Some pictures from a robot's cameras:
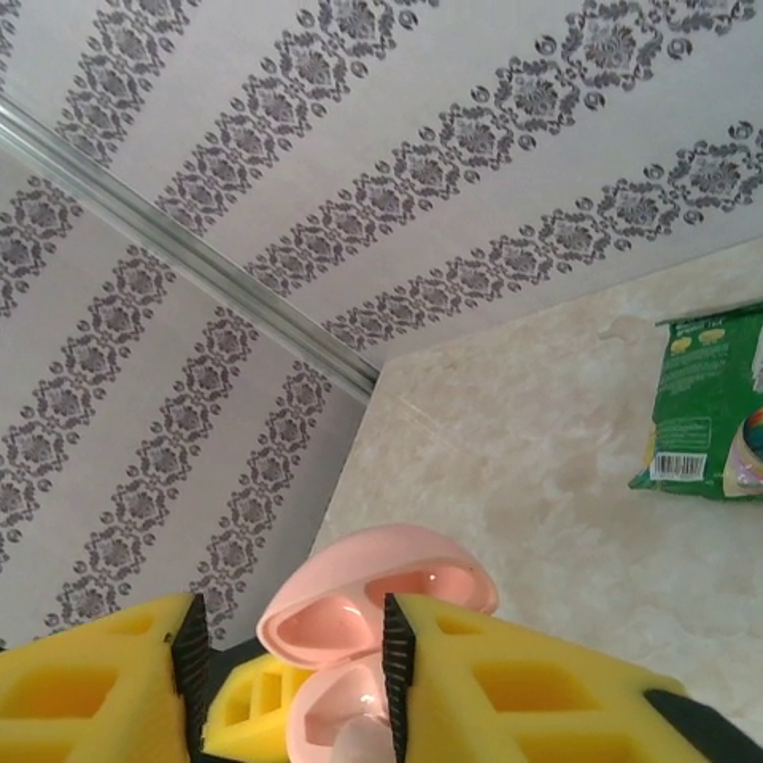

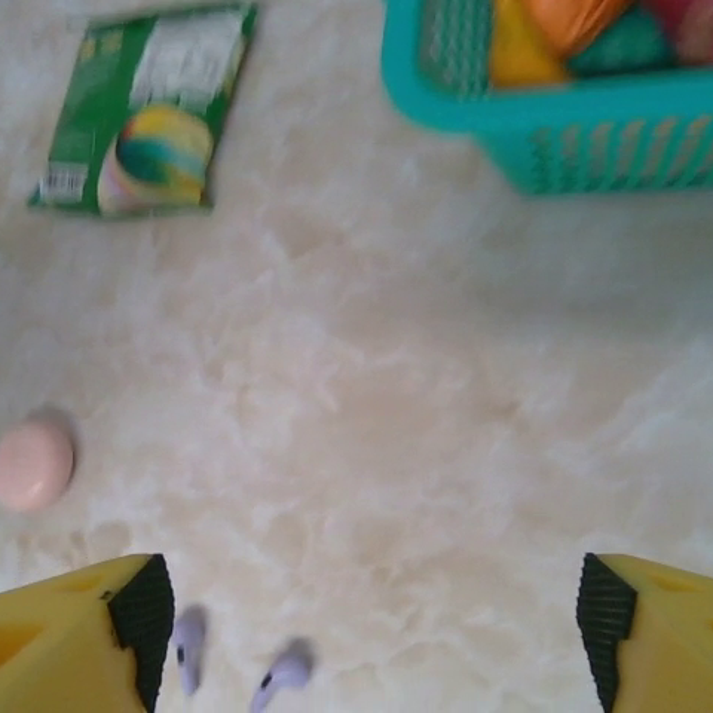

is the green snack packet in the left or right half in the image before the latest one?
right
